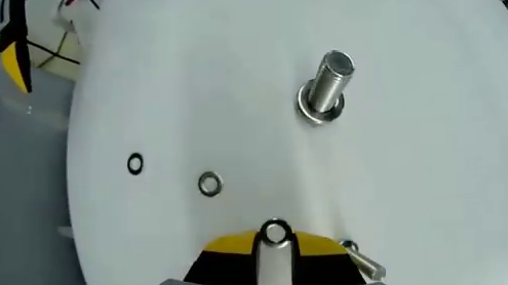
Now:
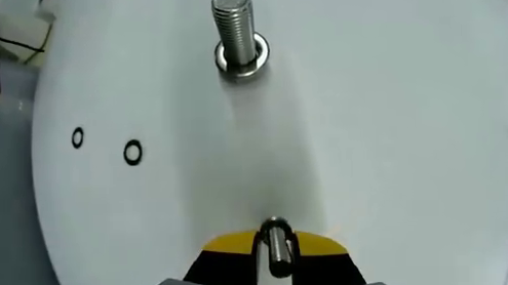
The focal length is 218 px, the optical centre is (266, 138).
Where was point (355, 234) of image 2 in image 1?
[398, 250]
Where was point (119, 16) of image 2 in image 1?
[173, 40]
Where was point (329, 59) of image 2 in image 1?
[381, 106]
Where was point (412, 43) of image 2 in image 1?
[439, 88]
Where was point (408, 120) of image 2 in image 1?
[437, 156]
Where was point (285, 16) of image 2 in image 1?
hidden
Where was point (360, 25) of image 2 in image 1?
[402, 73]
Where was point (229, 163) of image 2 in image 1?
[304, 196]
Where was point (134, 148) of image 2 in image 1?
[206, 180]
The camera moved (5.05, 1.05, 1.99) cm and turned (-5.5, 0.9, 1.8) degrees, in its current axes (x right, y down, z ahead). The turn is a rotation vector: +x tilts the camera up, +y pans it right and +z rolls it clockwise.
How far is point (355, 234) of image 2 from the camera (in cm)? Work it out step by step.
Same point in image 1: (398, 250)
Lens distortion: too large to triangulate
Estimated depth ≈ 13.1 cm
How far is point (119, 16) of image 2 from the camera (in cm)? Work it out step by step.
Same point in image 1: (173, 40)
Lens distortion: too large to triangulate
Estimated depth ≈ 16.0 cm
